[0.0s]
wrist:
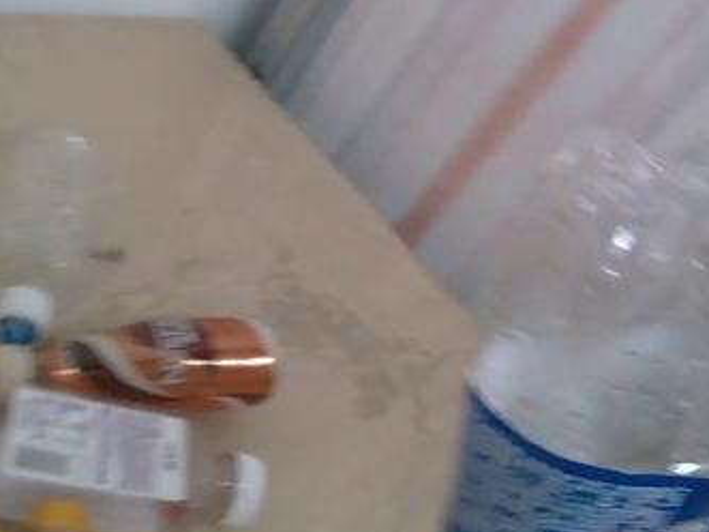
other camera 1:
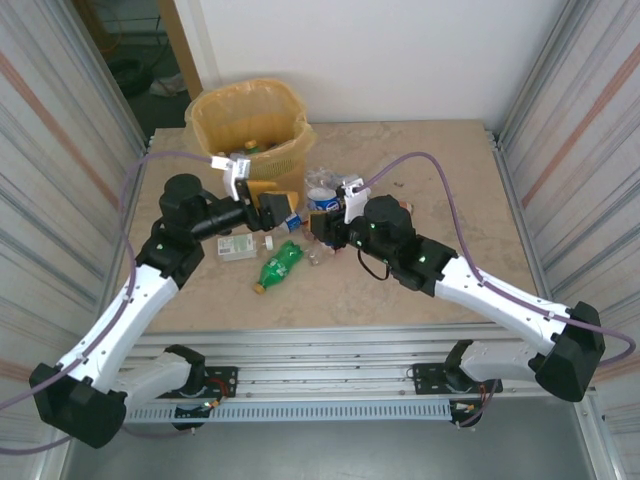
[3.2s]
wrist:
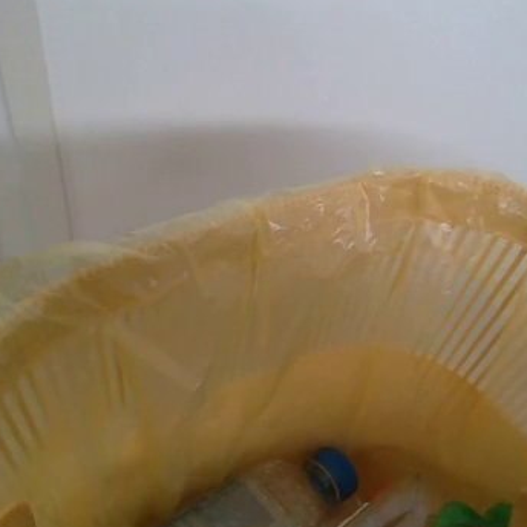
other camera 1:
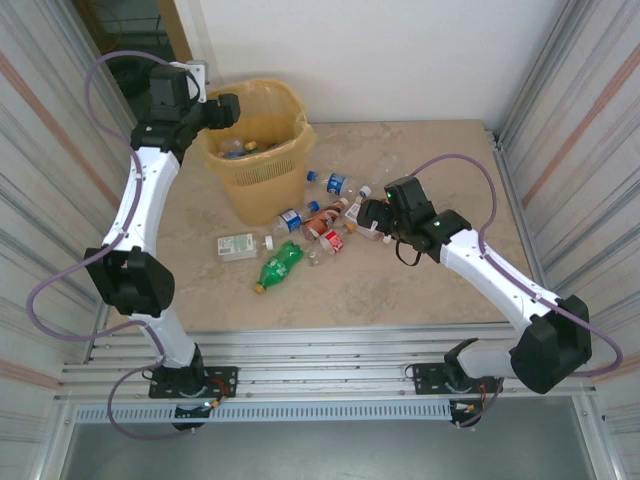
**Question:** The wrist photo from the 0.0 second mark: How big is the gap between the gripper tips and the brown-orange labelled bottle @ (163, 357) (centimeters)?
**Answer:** My estimate: 42 cm.

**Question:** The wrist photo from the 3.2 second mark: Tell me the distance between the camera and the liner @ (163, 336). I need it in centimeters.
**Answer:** I'd estimate 21 cm.

